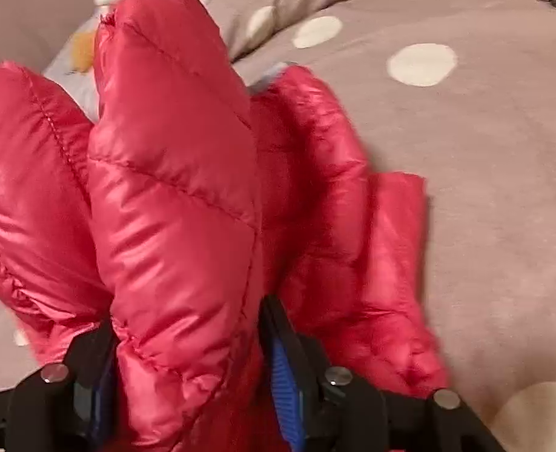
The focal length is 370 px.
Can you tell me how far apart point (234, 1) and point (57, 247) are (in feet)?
1.46

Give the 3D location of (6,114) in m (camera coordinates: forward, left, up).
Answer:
(0.091, 0.084, 0.036)

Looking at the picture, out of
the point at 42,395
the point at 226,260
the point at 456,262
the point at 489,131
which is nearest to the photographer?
the point at 42,395

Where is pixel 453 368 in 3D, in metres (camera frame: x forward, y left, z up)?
(0.164, -0.092, -0.071)

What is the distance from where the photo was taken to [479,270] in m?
0.18

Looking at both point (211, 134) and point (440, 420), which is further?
point (211, 134)

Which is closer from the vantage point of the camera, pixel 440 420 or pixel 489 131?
pixel 440 420

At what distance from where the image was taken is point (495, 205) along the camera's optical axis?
7.82 inches

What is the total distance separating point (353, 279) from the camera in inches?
7.23

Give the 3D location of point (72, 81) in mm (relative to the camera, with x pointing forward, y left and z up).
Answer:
(769, 495, 362)

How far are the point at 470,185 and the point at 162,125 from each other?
7.76 inches

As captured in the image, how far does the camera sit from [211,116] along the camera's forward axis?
0.11 meters

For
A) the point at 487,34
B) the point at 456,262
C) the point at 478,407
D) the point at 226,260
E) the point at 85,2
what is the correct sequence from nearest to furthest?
the point at 226,260 → the point at 478,407 → the point at 456,262 → the point at 487,34 → the point at 85,2

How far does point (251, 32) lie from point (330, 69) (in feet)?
0.50

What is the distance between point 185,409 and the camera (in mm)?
80

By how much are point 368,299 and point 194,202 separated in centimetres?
11.7

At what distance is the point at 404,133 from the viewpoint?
263mm

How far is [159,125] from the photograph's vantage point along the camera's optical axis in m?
0.09

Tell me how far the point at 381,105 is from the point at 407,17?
14.6 cm

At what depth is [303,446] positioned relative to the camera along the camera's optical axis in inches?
2.66

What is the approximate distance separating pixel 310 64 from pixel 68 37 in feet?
3.97

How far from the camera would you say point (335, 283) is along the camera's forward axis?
0.18m
